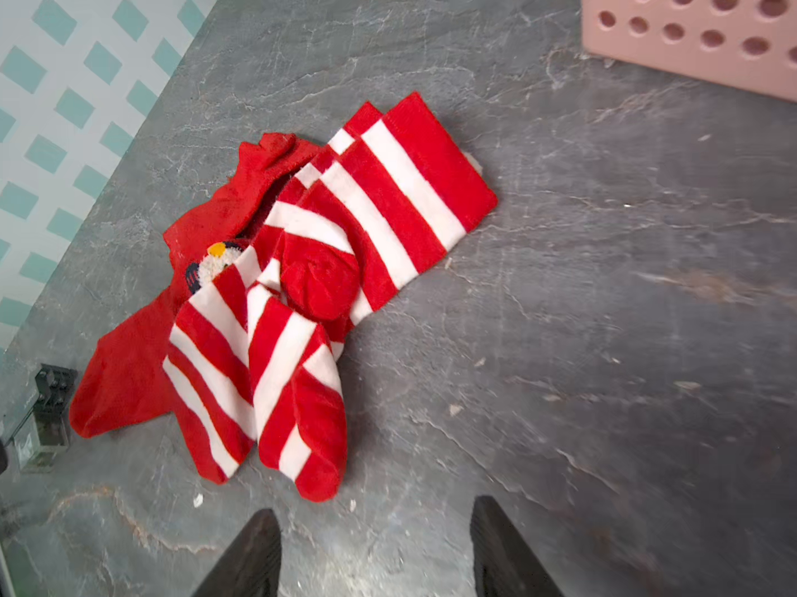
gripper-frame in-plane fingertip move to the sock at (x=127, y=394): 19 cm to the left, then 8 cm down
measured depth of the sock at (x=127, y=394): 29 cm
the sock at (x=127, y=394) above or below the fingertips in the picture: above
